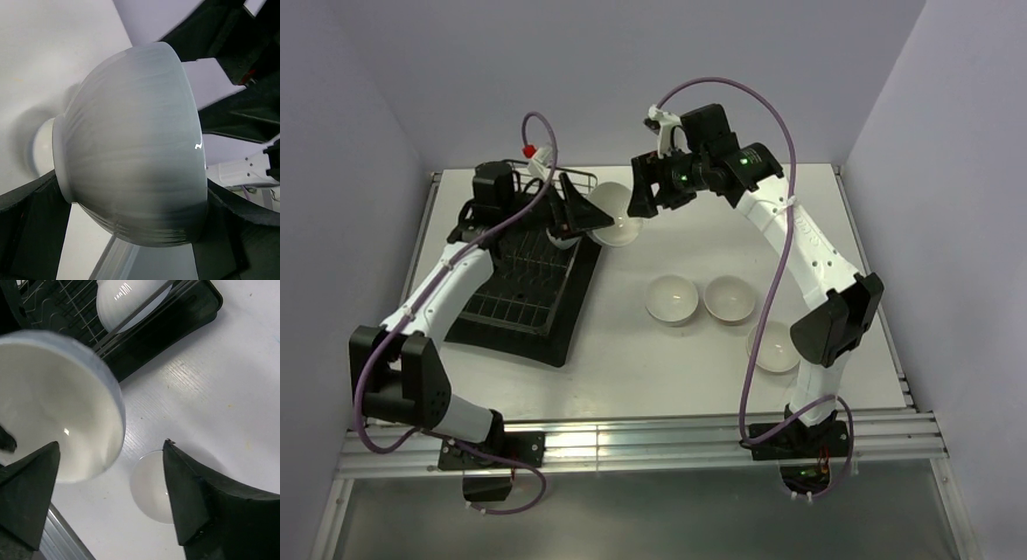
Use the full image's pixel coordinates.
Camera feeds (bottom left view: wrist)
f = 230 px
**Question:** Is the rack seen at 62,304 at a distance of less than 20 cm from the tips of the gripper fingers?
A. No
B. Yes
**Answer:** A

